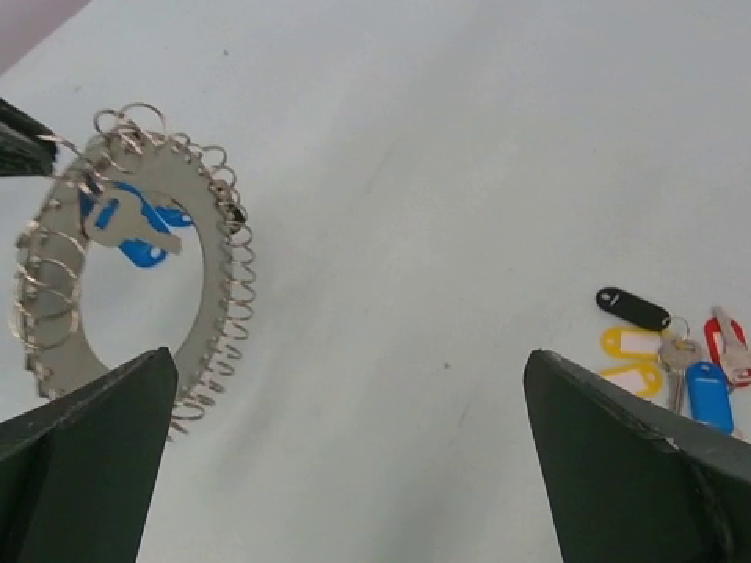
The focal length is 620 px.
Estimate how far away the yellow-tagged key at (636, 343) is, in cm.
37.8
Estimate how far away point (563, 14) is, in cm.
55.7
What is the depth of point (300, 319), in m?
0.440
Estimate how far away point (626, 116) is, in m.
0.488
